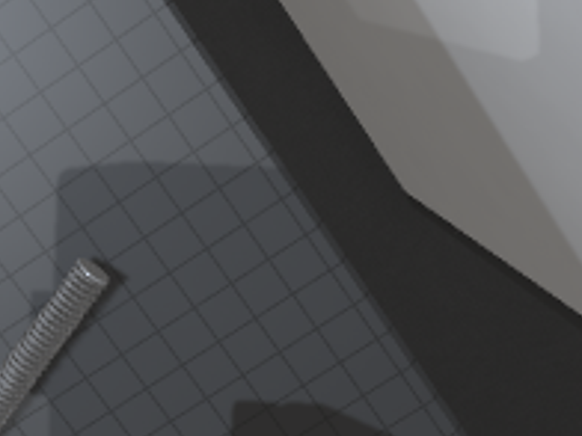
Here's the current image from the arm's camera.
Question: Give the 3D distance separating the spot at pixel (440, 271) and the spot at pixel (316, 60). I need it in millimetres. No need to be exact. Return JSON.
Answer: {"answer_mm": 344}

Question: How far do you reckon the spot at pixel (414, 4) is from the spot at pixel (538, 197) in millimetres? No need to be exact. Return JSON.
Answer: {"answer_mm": 172}

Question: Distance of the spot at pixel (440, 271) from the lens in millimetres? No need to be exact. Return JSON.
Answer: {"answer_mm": 1236}

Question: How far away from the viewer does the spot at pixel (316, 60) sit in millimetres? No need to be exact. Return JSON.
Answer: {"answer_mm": 1115}

